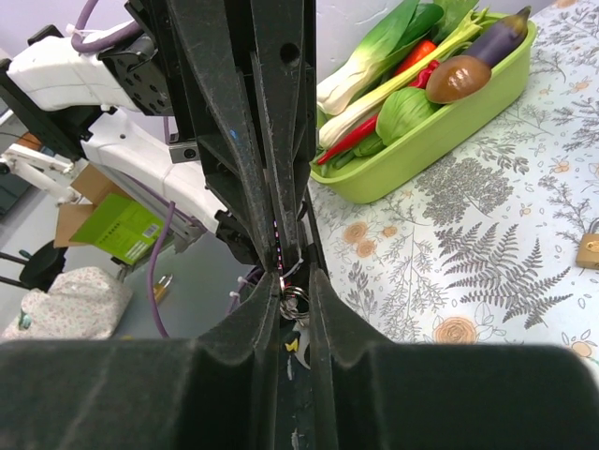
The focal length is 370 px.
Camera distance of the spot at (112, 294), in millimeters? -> approximately 773 mm
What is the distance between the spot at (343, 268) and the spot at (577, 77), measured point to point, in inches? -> approximately 15 in
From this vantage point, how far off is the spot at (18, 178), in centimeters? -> approximately 256 cm
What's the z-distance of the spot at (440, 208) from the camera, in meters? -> approximately 0.47 m
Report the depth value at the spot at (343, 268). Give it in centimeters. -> approximately 50 cm
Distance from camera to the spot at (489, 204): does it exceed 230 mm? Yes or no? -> yes
